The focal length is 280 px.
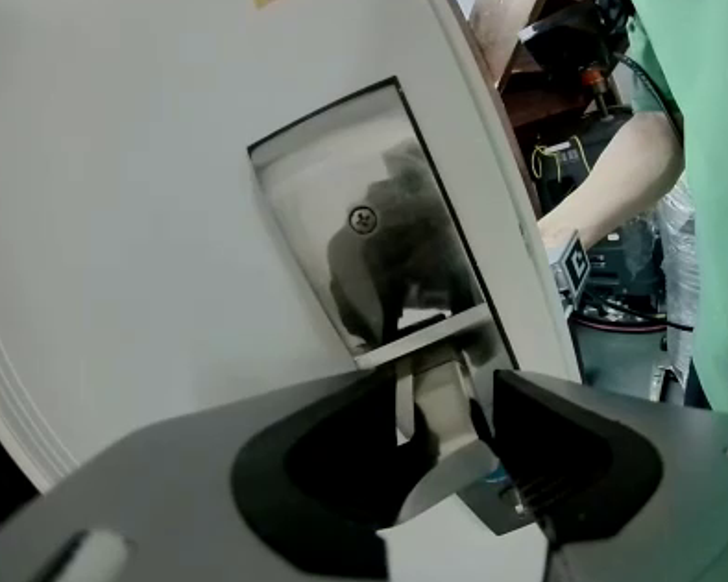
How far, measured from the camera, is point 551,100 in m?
0.958

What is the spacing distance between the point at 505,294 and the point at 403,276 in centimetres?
3.7

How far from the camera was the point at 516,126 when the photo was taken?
2.985 feet

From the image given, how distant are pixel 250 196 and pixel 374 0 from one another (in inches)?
3.22

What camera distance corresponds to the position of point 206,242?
0.099 m

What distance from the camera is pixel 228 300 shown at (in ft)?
0.344

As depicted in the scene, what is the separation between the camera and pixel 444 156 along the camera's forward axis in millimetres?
80

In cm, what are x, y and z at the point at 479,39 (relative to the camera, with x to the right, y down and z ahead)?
(29.4, -72.7, 55.5)

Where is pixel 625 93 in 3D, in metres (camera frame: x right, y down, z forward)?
(1.534, -1.174, 0.922)

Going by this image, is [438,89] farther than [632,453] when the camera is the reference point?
Yes

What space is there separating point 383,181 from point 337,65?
44 mm

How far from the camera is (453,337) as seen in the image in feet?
0.310

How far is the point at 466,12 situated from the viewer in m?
0.530

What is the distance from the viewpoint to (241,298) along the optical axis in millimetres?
104

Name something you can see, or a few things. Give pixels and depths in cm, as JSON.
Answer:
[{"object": "metal door handle", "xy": [442, 387], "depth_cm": 9.6}, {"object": "shiny lock plate", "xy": [363, 213], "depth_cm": 8.9}]

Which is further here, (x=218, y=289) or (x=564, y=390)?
(x=218, y=289)

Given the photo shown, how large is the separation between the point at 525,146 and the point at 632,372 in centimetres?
114.0

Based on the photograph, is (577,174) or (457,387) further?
(577,174)
